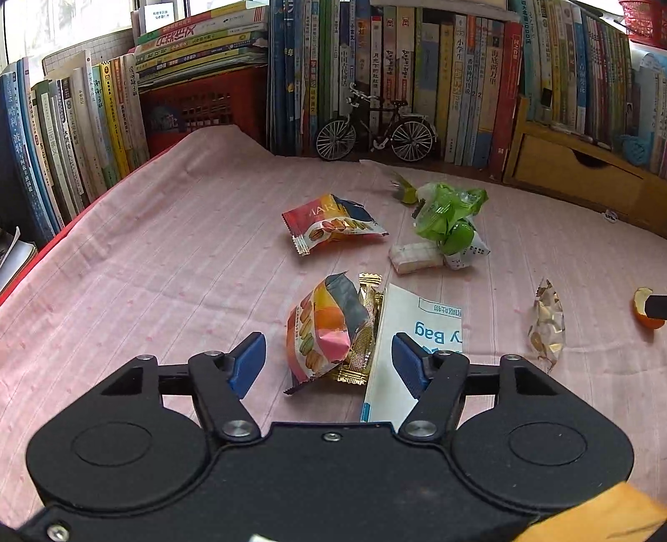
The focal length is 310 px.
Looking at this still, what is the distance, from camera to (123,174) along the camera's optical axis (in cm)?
41.3

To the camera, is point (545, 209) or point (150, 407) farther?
point (545, 209)

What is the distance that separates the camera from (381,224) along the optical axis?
303 mm

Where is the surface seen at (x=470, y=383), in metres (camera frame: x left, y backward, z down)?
(-0.044, -0.086, 0.038)

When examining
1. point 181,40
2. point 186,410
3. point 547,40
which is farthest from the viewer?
point 181,40

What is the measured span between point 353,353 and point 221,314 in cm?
10.8

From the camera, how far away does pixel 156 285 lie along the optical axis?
0.801ft

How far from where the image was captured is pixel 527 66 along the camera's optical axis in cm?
30.5

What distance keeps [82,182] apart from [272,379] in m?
0.40

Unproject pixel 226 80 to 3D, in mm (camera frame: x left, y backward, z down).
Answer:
(147, -367, -256)

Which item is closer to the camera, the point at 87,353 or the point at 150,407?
the point at 150,407

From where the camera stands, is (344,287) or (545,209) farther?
(545,209)

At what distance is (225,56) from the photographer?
347 millimetres

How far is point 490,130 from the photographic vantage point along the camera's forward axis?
1.241 ft

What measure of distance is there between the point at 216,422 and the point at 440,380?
0.06m

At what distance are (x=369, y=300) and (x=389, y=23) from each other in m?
0.37

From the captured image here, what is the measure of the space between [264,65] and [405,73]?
0.651ft

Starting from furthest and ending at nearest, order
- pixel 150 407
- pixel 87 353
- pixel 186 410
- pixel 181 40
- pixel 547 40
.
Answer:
1. pixel 181 40
2. pixel 547 40
3. pixel 87 353
4. pixel 186 410
5. pixel 150 407

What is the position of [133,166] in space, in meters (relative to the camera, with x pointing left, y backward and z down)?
(0.329, -0.426, -0.161)

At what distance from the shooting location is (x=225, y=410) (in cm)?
6.6

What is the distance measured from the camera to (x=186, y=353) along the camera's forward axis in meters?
0.20

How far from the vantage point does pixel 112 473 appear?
37 mm

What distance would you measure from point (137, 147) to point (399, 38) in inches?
17.21
